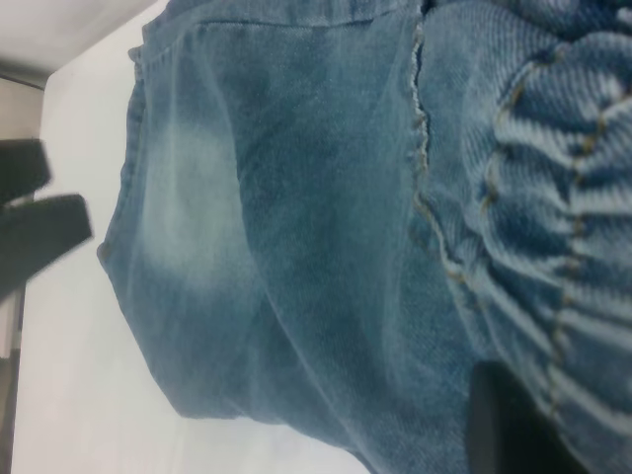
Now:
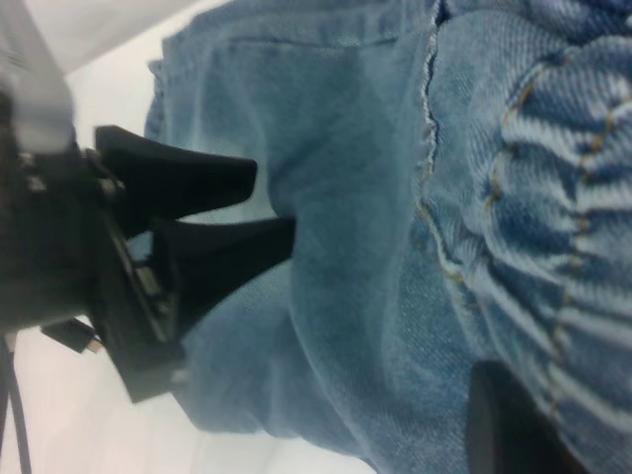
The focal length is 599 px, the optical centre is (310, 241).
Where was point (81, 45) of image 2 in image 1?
[71, 38]
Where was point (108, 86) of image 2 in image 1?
[96, 77]
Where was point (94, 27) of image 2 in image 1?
[82, 18]
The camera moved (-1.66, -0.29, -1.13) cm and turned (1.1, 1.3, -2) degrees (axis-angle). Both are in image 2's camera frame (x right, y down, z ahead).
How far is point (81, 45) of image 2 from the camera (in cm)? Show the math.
Same point in image 1: (71, 38)
Lens distortion: small
With the camera's turn undone = (71, 38) rotated by (-1.1, -1.3, 2) degrees = (64, 40)
Disparity in x = 64 - 81 = -17 px
Pixels from centre = 64 - 310 = -246 px
Depth = (focal length × move right - pixels from centre × move ahead) / disparity = (599 × (-1.66) - (-246) × (-1.13)) / (-17) = (-994.34 - 277.98) / (-17) = -1272.32 / (-17) = 74.8 cm
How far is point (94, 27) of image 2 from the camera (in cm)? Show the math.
Same point in image 1: (82, 18)
Lens distortion: small
With the camera's turn undone = (82, 18) rotated by (-1.1, -1.3, 2) degrees = (76, 21)
Disparity in x = 76 - 94 = -18 px
Pixels from centre = 76 - 310 = -234 px
Depth = (focal length × move right - pixels from centre × move ahead) / disparity = (599 × (-1.66) - (-234) × (-1.13)) / (-18) = (-994.34 - 264.42) / (-18) = -1258.76 / (-18) = 69.9 cm
